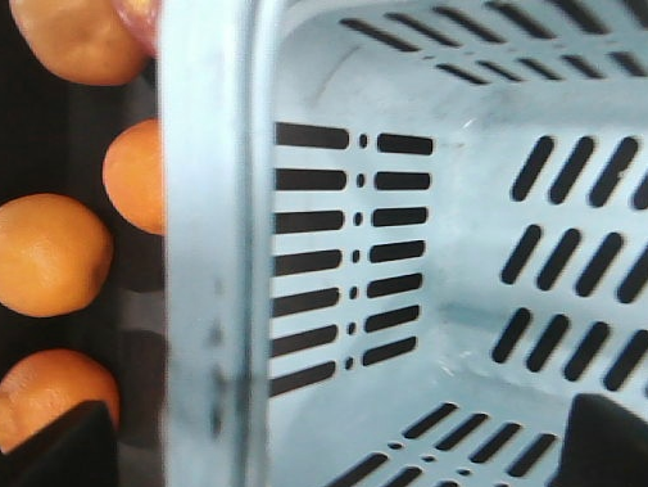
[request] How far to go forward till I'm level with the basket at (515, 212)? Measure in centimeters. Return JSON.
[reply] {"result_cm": 19.0}
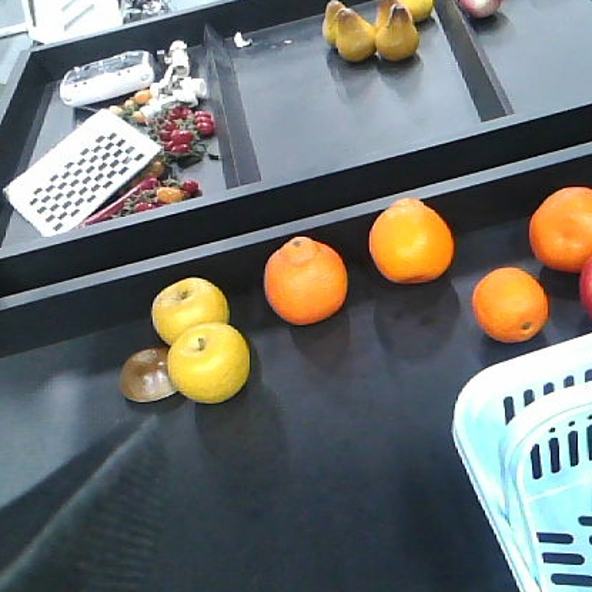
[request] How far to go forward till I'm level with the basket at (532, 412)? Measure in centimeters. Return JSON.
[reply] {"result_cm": 21.2}
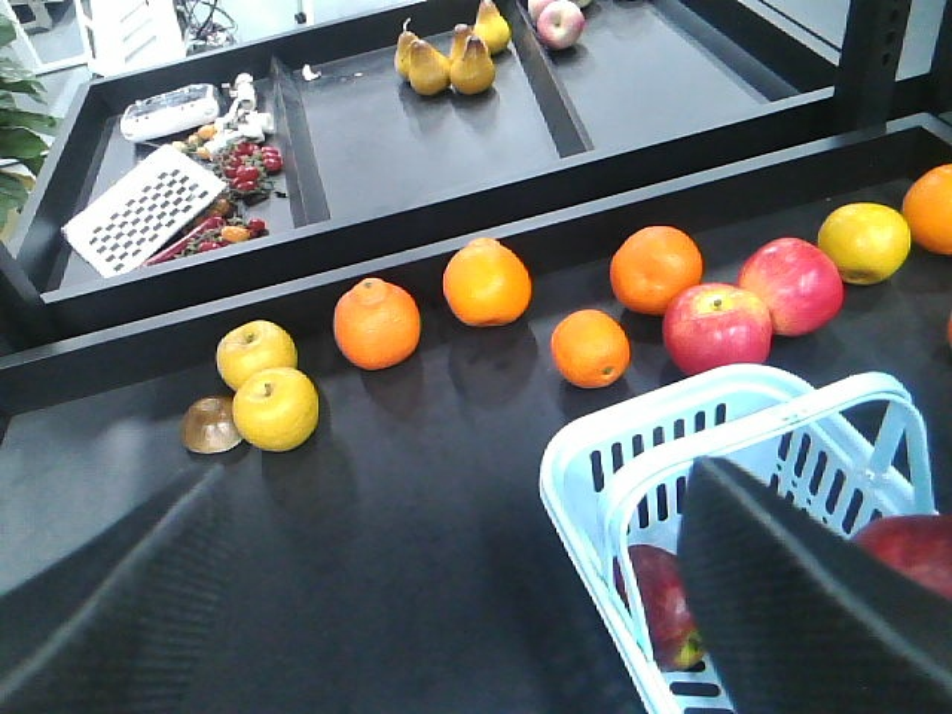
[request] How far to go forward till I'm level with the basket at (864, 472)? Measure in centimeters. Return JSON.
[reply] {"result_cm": 27.6}
